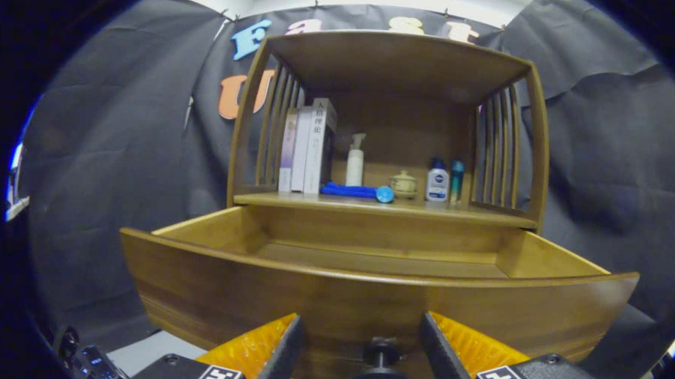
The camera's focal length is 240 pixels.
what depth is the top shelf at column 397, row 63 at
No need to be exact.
495 mm

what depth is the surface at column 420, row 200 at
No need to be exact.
608 mm

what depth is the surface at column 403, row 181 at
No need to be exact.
614 mm

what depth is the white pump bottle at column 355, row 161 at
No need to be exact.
662 mm

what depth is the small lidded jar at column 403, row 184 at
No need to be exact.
615 mm

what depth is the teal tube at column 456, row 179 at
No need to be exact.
652 mm

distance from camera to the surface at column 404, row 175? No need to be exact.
638 mm

